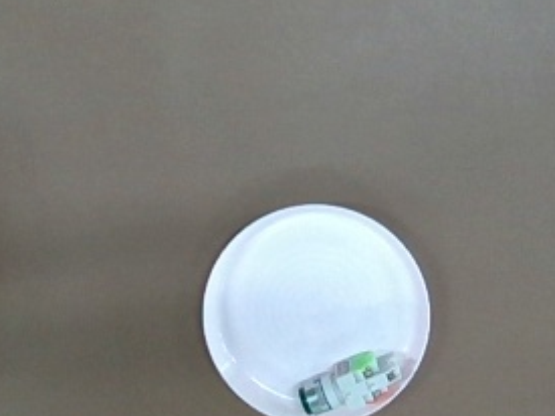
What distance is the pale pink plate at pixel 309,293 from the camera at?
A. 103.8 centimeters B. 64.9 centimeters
B
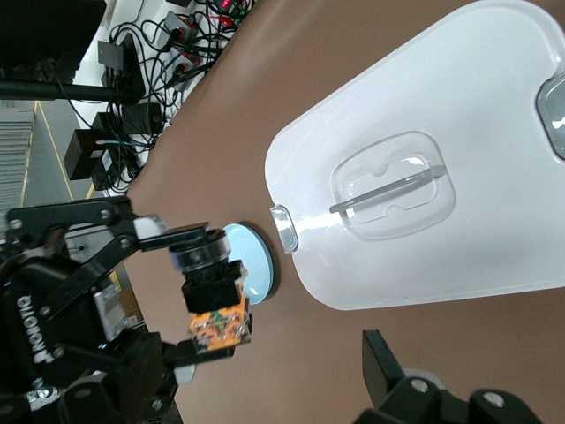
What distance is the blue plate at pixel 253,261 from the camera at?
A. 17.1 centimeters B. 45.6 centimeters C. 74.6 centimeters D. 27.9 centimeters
C
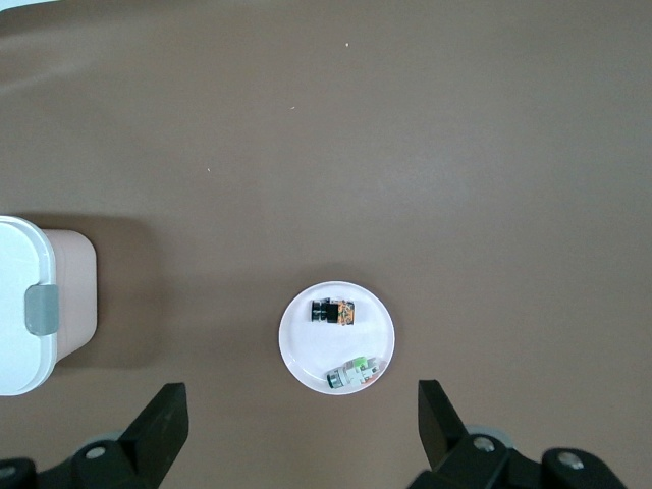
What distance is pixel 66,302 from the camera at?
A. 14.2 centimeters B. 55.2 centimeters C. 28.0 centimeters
B
